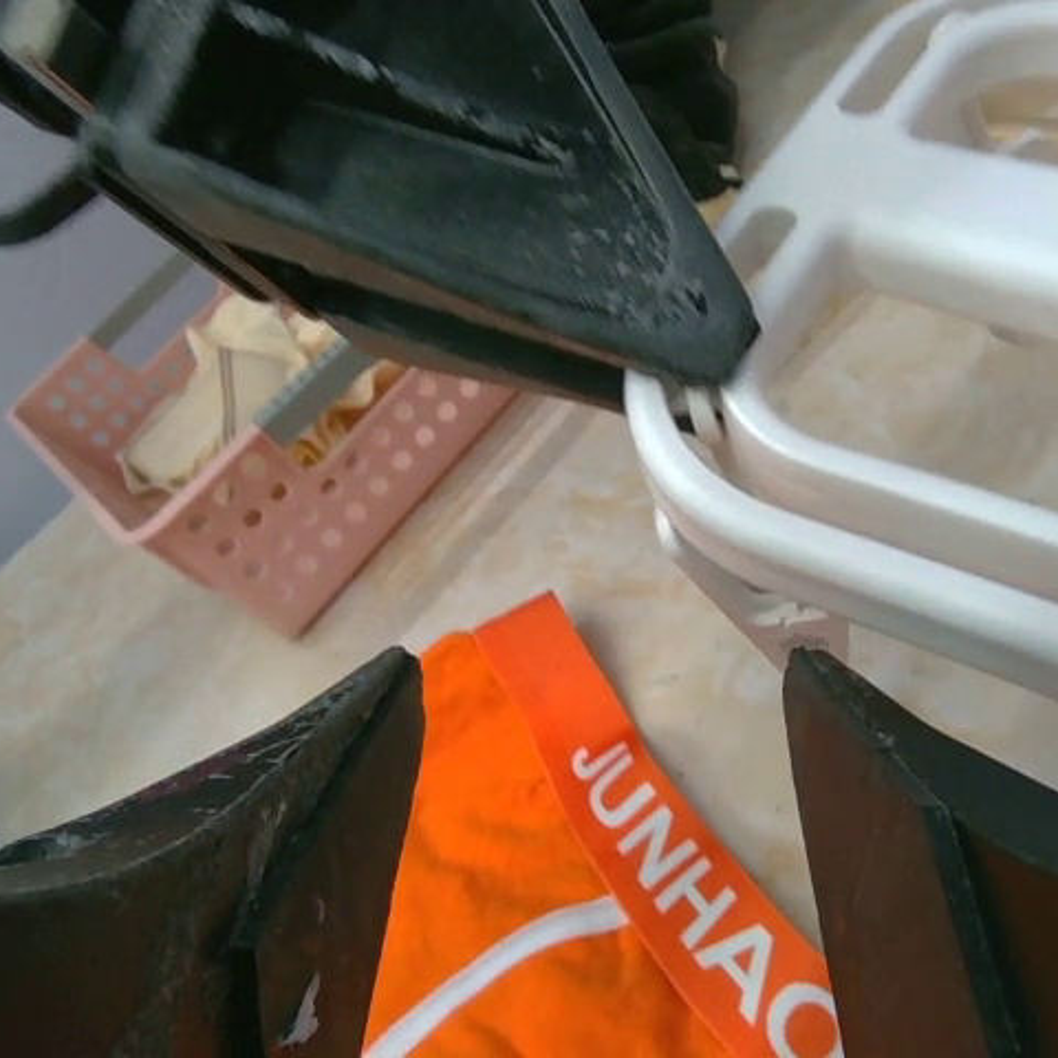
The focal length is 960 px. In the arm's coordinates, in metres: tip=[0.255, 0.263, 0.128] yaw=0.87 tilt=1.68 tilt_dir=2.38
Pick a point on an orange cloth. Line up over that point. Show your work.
Orange cloth: pixel (591, 942)
Going straight down, the gripper lands at: (844, 950)
Error right in the image ≈ -0.061 m
Error up in the image ≈ 0.010 m
Image right, in the arm's axes = (cos(yaw), sin(yaw)) = (cos(0.87), sin(0.87)) = (0.645, 0.764)
Image up, in the arm's axes = (-sin(yaw), cos(yaw)) = (-0.764, 0.645)
Move = error right · image right + error up · image up = -0.061 · (0.645, 0.764) + 0.010 · (-0.764, 0.645) = (-0.047, -0.040) m
New position = tip + move = (0.255, 0.263) + (-0.047, -0.040) = (0.208, 0.223) m
Distance to move = √((-0.047)² + (-0.040)²) = 0.062 m
Lined up before the move (within 0.02 m)? 0.062 ≥ 0.02, so no
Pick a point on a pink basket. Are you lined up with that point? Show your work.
Pink basket: pixel (267, 530)
Going straight down, the gripper lands at: (844, 950)
Error right in the image ≈ -0.188 m
Error up in the image ≈ 0.184 m
Image right, in the arm's axes = (cos(yaw), sin(yaw)) = (cos(0.87), sin(0.87)) = (0.645, 0.764)
Image up, in the arm's axes = (-sin(yaw), cos(yaw)) = (-0.764, 0.645)
Move = error right · image right + error up · image up = -0.188 · (0.645, 0.764) + 0.184 · (-0.764, 0.645) = (-0.262, -0.025) m
New position = tip + move = (0.255, 0.263) + (-0.262, -0.025) = (-0.007, 0.238) m
Distance to move = √((-0.262)² + (-0.025)²) = 0.263 m
Lined up (within 0.02 m)? 0.263 ≥ 0.02, so no
